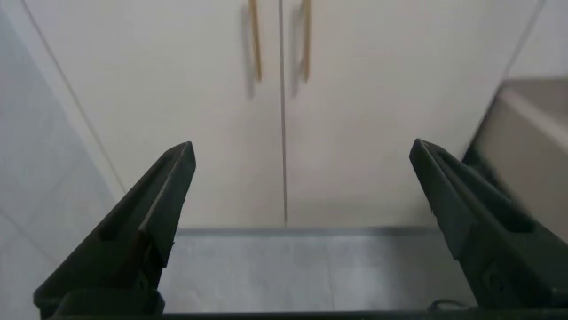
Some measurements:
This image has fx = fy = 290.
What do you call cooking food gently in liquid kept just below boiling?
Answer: simmering
I want to know how far the cupboard doors near (355, 107) is from the spot at pixel (163, 105).
Answer: about 14.9 in
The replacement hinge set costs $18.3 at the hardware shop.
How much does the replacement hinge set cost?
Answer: $18.3
i need the depth for the spot at pixel (114, 43)
Answer: about 19.5 in
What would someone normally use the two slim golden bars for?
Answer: pulling the doors open
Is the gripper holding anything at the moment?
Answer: no, nothing
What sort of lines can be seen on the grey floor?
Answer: straight seams, like tile joints
